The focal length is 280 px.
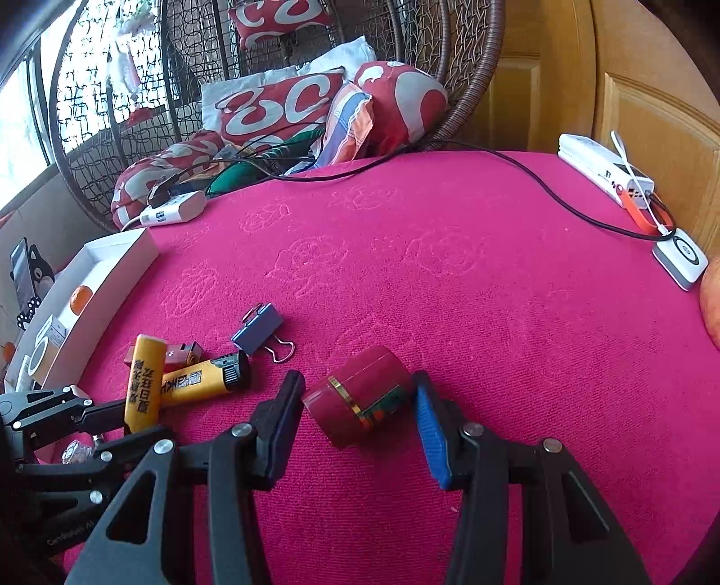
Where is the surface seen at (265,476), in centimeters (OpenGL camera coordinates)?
(-2.5, -4.8, -6.3)

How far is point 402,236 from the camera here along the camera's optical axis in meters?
0.210

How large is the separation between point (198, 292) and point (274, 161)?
0.372 meters

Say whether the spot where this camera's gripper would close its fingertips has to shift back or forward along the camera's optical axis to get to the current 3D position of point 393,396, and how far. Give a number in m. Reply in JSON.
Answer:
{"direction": "back", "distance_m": 0.027}

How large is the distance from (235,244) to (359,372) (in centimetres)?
20.8

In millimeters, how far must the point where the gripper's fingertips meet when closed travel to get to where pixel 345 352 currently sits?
25

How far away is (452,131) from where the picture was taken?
0.309m

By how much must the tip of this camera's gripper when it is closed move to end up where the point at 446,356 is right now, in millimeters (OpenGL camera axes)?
(45, 9, -9)

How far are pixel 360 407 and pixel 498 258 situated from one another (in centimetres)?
14.4

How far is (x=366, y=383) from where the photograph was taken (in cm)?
10.2

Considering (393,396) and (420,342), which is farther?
(420,342)

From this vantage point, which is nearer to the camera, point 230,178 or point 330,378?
point 330,378

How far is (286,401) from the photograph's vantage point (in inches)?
3.73

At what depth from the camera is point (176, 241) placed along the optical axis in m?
0.294

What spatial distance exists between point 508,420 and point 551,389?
0.099 ft

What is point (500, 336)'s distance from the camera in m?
0.137

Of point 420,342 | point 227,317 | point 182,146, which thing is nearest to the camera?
point 420,342

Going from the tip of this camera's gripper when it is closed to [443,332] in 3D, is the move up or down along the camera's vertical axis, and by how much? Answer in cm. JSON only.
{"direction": "up", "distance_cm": 2.1}

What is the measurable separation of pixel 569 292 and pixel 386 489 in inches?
6.32

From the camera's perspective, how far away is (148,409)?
0.118 m

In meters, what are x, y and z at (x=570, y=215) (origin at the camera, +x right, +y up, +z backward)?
(0.201, 0.083, -0.194)

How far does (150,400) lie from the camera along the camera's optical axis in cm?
12.1

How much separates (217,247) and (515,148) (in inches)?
23.61

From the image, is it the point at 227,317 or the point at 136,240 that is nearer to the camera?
the point at 227,317

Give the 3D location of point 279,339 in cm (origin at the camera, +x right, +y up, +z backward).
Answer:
(-4.8, -2.2, -16.5)

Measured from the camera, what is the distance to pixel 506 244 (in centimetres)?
18.4

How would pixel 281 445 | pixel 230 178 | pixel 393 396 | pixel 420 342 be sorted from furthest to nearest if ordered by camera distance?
pixel 230 178 → pixel 420 342 → pixel 393 396 → pixel 281 445
